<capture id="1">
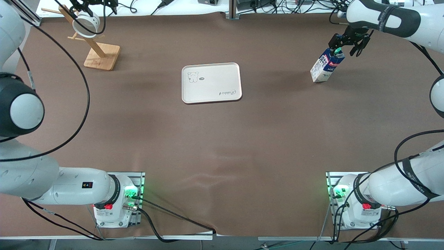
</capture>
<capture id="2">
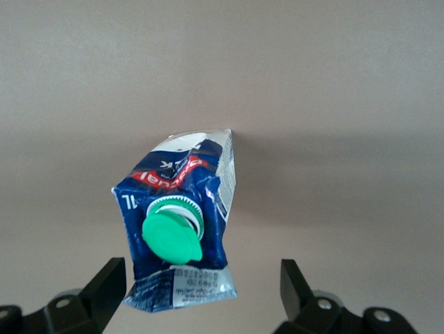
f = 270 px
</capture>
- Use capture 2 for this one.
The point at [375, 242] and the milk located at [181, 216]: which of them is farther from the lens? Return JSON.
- {"answer": "point at [375, 242]"}
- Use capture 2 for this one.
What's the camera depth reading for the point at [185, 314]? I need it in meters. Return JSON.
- {"answer_m": 0.394}
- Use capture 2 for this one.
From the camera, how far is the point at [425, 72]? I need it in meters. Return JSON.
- {"answer_m": 0.290}
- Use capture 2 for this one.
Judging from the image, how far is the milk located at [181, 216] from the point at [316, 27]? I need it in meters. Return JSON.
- {"answer_m": 0.259}
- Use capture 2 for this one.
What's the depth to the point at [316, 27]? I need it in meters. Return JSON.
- {"answer_m": 0.283}
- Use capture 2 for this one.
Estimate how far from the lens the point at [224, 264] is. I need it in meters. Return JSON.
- {"answer_m": 0.146}
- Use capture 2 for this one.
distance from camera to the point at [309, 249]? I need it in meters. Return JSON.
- {"answer_m": 0.356}
